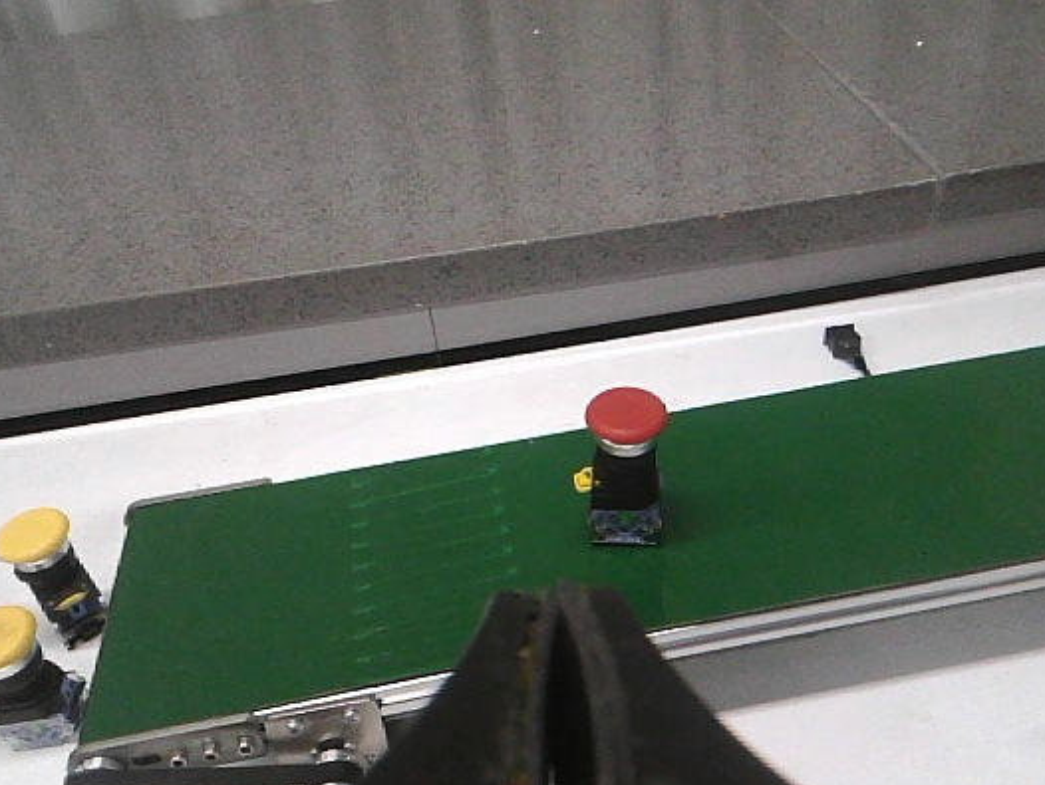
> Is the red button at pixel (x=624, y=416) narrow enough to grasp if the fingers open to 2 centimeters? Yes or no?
no
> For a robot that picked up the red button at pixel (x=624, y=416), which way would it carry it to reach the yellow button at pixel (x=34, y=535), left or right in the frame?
left
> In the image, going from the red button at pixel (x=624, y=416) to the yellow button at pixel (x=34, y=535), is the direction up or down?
down
